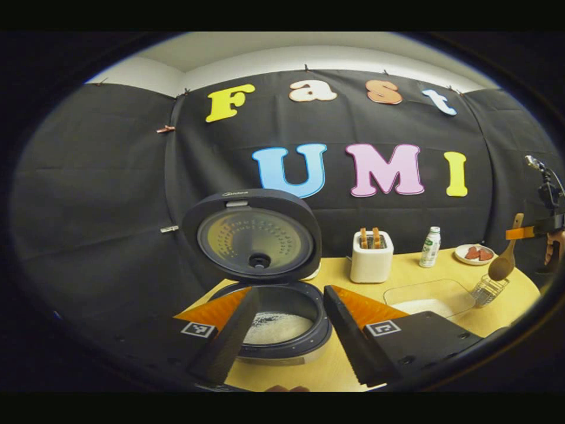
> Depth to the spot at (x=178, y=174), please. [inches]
37.6
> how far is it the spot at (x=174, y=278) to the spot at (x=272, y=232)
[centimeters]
101.7
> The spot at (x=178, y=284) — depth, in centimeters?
98.4
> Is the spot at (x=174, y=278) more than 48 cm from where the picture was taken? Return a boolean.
true
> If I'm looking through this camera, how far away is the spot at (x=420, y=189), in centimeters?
67.2
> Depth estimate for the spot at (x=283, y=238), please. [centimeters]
33.3
